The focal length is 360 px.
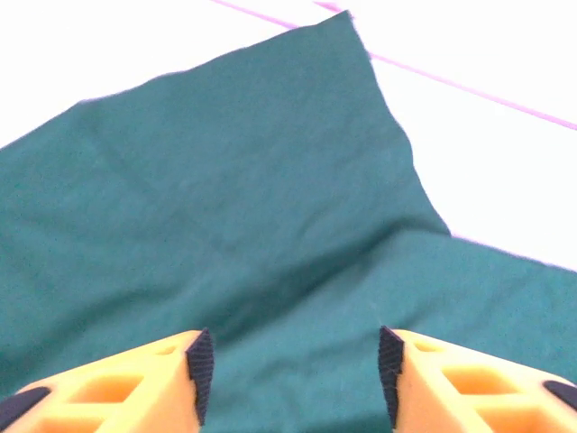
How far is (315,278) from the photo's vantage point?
22.7cm

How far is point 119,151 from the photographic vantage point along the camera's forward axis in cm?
21.7

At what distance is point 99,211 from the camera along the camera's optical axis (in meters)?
0.212

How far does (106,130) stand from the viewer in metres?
0.216

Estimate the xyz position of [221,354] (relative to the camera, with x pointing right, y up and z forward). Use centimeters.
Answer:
(-4.2, -8.5, 21.9)

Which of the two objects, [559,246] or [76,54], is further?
[559,246]

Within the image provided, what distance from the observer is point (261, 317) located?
22.1cm

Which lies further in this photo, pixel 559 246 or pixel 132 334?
pixel 559 246

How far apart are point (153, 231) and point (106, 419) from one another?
0.170 meters

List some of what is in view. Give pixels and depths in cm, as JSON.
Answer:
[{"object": "green cloth", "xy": [225, 180], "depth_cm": 22.8}]

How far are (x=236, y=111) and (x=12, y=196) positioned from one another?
0.142 meters

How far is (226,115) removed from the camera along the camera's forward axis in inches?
9.09

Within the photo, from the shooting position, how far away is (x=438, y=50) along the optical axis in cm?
26.5

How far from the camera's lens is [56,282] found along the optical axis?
205 mm

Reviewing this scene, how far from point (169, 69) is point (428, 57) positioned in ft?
0.615

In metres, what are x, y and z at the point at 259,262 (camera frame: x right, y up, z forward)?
(-0.019, -0.030, 0.228)

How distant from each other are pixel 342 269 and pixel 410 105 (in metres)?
0.130
